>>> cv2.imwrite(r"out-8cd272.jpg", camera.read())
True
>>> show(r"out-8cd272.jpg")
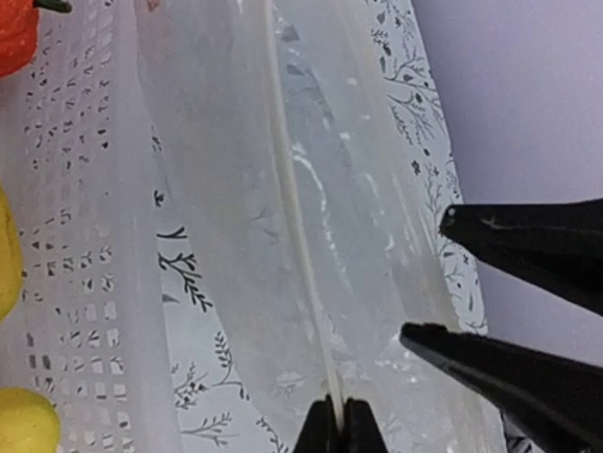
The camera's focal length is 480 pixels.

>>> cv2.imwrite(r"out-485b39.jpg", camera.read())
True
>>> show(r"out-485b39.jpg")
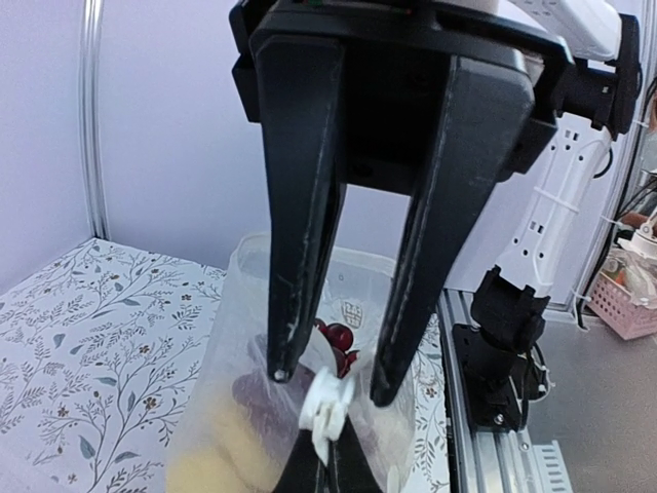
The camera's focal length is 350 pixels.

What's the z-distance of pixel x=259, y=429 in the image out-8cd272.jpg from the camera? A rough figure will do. From the lens, pixel x=259, y=429 in the image out-8cd272.jpg is about 12 inches away.
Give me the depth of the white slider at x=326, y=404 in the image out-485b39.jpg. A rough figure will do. The camera depth at the white slider at x=326, y=404 in the image out-485b39.jpg is 3 inches.
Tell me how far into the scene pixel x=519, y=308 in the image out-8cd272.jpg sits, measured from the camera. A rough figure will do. The distance between the camera and pixel x=519, y=308 in the image out-8cd272.jpg comes out to 24 inches.
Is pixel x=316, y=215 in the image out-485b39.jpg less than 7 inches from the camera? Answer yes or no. yes
